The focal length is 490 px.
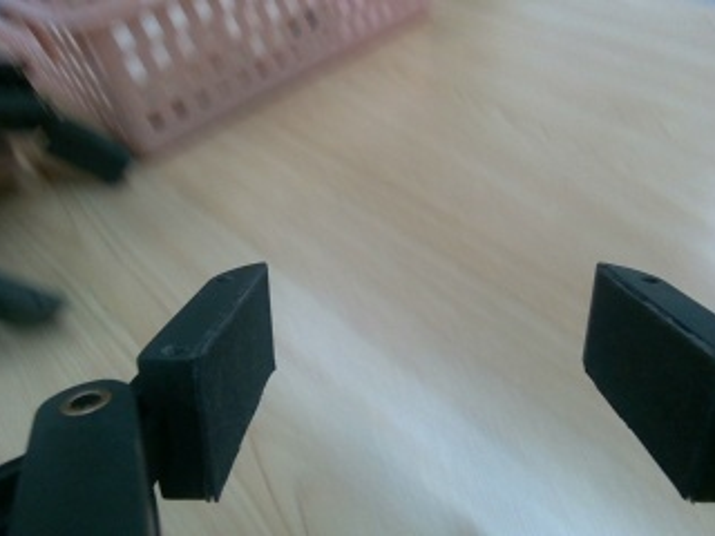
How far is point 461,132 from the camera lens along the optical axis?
293 mm

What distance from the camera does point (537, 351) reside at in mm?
190

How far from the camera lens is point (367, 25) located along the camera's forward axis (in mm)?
357

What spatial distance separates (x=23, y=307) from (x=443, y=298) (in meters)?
0.168

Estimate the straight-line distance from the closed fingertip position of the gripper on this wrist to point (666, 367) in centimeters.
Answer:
5.1

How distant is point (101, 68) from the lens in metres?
0.237

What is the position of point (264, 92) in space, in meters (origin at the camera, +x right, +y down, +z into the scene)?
(-0.059, -0.113, 0.317)

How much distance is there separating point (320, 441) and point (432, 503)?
0.044m

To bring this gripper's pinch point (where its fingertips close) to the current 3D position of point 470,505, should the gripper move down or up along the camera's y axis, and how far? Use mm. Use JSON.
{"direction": "down", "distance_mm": 71}

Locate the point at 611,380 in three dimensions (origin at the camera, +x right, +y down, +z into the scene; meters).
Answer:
(0.048, 0.021, 0.089)

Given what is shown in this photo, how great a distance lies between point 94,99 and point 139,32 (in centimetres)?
5.4

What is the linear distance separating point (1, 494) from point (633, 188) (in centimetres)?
27.9

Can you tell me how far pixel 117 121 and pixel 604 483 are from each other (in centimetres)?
28.6

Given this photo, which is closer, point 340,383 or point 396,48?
point 340,383

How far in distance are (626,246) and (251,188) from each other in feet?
0.638

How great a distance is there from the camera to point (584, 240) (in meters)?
0.229

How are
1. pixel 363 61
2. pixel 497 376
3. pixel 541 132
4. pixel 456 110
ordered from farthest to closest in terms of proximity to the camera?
1. pixel 363 61
2. pixel 456 110
3. pixel 541 132
4. pixel 497 376

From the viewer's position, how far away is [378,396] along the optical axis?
7.20 inches

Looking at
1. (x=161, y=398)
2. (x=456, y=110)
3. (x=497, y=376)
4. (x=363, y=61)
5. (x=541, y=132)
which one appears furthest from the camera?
(x=363, y=61)

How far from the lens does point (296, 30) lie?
1.011 ft

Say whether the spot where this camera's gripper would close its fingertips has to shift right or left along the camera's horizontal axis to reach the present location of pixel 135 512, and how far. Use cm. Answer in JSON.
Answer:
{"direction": "left", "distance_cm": 3.7}

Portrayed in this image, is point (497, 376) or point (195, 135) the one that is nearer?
point (497, 376)

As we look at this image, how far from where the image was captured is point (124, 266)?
0.236 m

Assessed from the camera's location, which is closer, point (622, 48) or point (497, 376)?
point (497, 376)

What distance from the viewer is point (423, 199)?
0.834 ft

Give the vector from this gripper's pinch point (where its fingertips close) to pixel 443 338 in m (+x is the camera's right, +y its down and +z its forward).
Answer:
(0.020, 0.022, 0.086)

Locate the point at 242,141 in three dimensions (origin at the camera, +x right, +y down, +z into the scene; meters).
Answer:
(-0.069, -0.076, 0.298)
